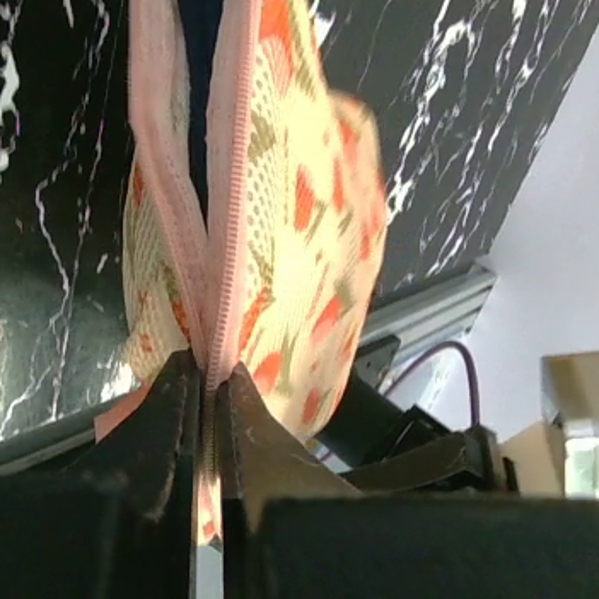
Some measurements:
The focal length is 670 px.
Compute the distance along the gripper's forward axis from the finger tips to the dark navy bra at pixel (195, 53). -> about 5.4 cm
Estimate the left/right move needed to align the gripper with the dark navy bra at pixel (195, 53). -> left 0.5 cm
